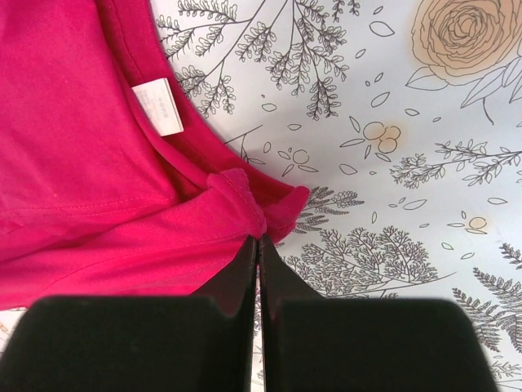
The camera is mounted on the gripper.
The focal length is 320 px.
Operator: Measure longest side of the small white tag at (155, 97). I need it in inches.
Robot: Approximately 1.0 in
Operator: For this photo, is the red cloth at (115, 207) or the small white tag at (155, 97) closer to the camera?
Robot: The small white tag
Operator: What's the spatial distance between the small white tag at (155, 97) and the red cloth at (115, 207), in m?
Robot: Approximately 0.077 m
